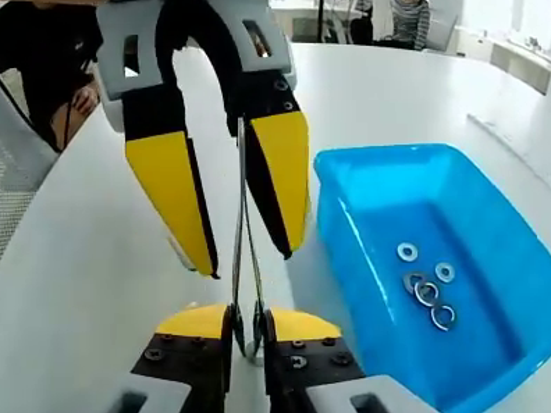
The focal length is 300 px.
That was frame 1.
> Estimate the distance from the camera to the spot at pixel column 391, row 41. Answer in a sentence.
I'd estimate 181.7 cm.
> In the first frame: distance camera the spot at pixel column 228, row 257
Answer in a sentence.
It's about 18.6 cm away.
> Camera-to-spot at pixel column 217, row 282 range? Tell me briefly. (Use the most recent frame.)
Approximately 17.2 cm.
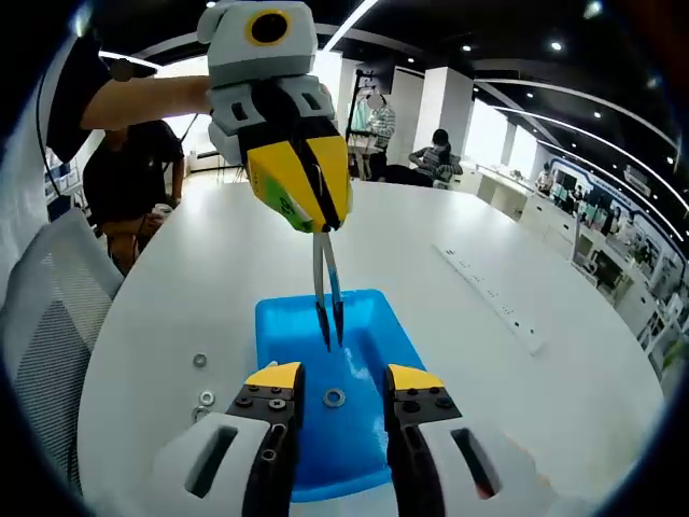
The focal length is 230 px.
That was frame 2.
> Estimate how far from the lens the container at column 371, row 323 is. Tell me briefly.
Somewhere near 23.4 cm.
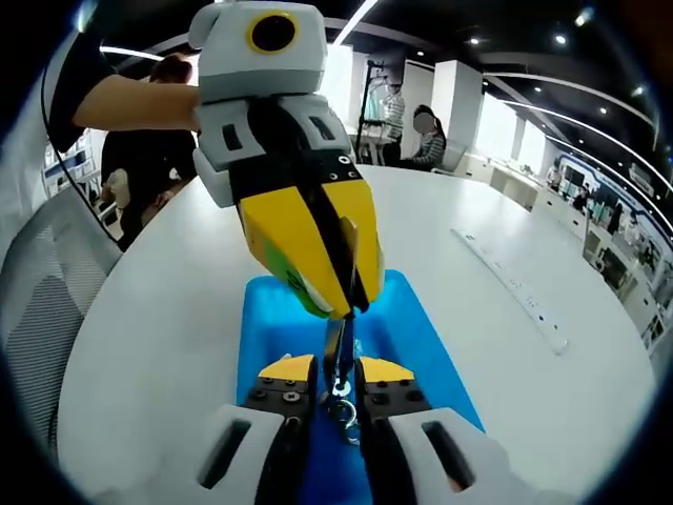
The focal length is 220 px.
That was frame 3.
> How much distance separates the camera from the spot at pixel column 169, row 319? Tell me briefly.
Looks like 16.8 cm.
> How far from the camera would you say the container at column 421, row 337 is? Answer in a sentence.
It's about 14.2 cm away.
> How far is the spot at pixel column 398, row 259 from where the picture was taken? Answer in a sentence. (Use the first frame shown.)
I'd say 18.3 cm.
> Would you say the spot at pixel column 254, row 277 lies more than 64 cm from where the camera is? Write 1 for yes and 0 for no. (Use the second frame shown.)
0
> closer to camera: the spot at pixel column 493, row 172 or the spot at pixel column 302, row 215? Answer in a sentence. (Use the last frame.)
That would be the spot at pixel column 302, row 215.
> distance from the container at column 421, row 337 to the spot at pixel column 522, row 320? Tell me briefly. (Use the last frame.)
18.7 cm or so.
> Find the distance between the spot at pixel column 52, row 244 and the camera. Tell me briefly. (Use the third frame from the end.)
17.9 cm from the camera.
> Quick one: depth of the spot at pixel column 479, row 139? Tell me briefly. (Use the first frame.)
32.3 cm, roughly.
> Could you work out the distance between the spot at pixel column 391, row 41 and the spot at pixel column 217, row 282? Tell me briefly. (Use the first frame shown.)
About 226.2 cm apart.
